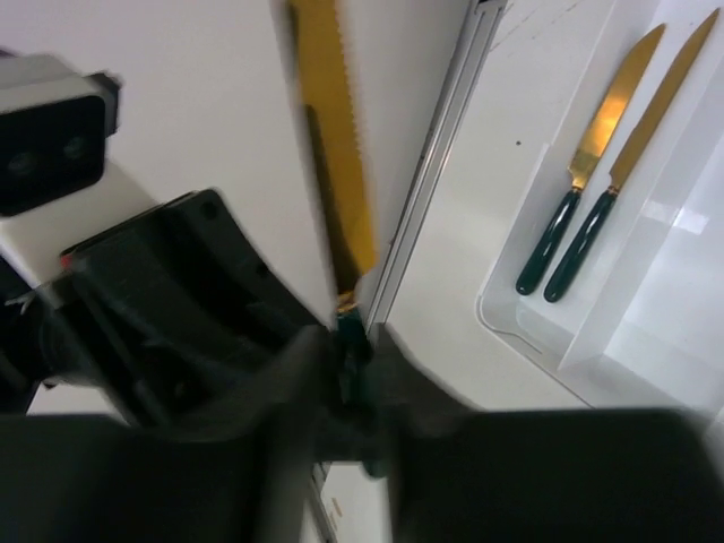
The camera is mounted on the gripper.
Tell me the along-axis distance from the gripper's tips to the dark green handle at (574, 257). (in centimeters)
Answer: 12.2 cm
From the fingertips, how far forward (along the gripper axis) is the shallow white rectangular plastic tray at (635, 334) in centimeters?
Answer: 6.0 cm
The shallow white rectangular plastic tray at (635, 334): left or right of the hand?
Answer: Right
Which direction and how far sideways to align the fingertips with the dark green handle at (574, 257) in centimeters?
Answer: Right 14.9 cm
